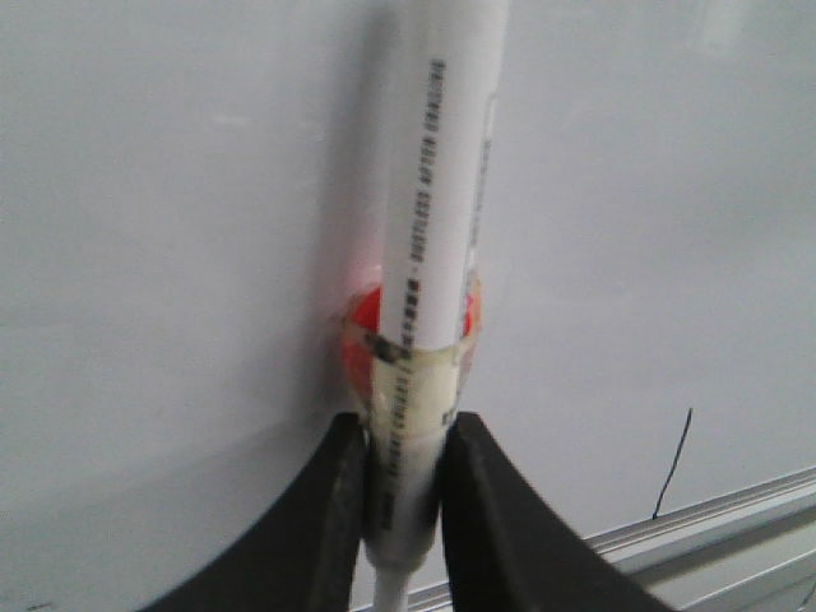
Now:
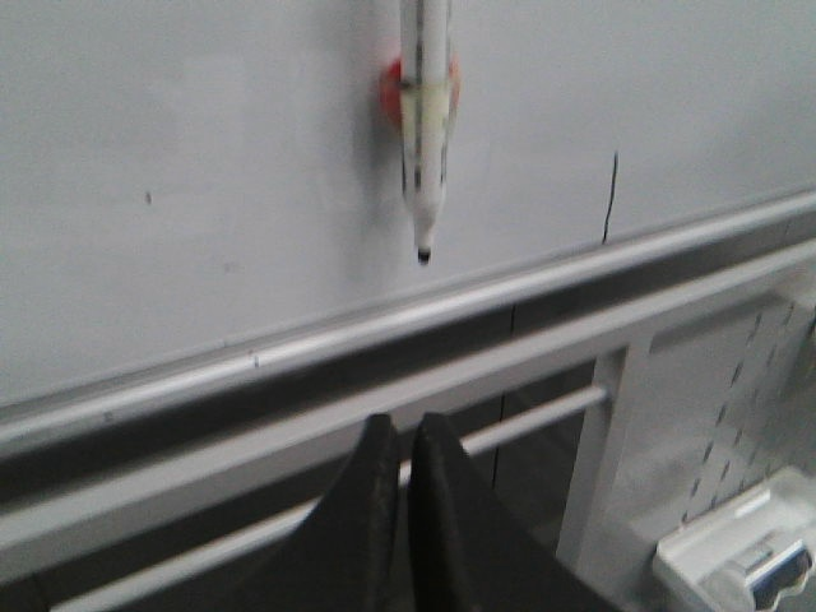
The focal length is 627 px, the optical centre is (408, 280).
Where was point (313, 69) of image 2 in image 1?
[229, 297]
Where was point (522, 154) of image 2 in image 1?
[554, 417]
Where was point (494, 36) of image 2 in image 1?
[540, 262]
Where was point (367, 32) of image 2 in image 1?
[336, 247]
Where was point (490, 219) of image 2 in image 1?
hidden
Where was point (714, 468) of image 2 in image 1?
out of view
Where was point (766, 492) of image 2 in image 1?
out of view
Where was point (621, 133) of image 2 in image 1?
[697, 391]
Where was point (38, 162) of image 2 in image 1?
out of view
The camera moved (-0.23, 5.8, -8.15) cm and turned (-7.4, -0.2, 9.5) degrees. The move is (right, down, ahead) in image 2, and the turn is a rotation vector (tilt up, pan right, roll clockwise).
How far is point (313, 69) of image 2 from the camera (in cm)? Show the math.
In image 1: (229, 297)
Lens distortion: small
Without the rotation = (229, 297) rotated by (7.4, 0.2, -9.5) degrees = (230, 245)
Parallax in y = 245 - 69 = 176 px
Pixels from centre = 245 - 280 = -35 px
Depth = (focal length · move down - pixels from centre · move ahead) / parallax = (627 · 5.8 - (-35) · (-8.15)) / 176 = (3636.6 - 285.25) / 176 = 3351.35 / 176 = 19.0 cm
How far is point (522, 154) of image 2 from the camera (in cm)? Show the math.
In image 1: (554, 417)
Lens distortion: small
Without the rotation = (554, 417) rotated by (7.4, 0.2, -9.5) degrees = (567, 309)
Parallax in y = 309 - 154 = 155 px
Pixels from centre = 309 - 280 = 29 px
Depth = (focal length · move down - pixels from centre · move ahead) / parallax = (627 · 5.8 - 29 · (-8.15)) / 155 = (3636.6 - (-236.35)) / 155 = 3872.95 / 155 = 25.0 cm
